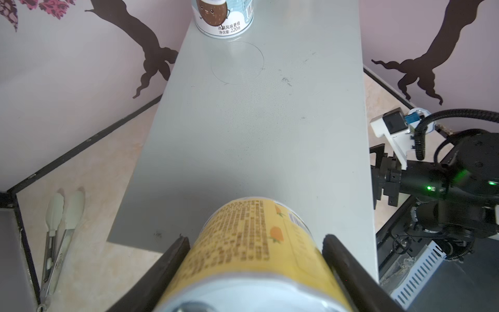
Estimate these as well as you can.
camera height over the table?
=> It's 15.2 cm up.
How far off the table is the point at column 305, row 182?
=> It's 0.0 cm up.
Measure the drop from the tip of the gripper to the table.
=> I'd estimate 4.6 cm.
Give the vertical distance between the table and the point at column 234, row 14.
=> It's 2.2 cm up.
